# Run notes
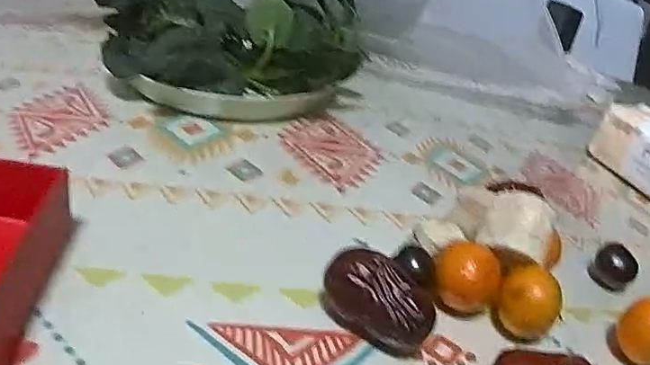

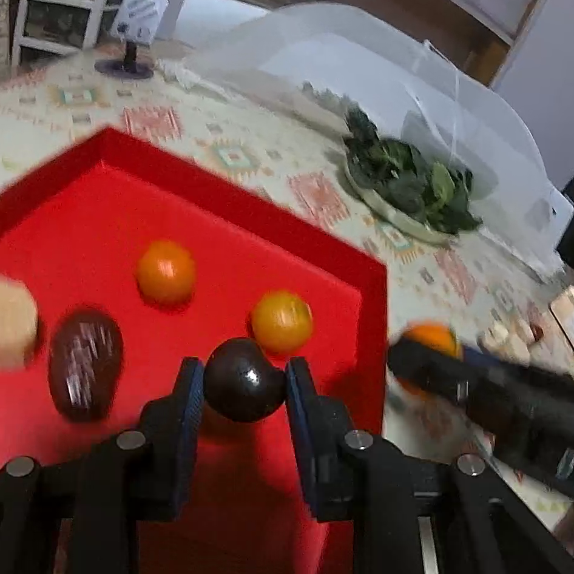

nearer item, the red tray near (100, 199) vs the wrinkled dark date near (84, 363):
wrinkled dark date
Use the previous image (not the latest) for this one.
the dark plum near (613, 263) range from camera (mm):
296
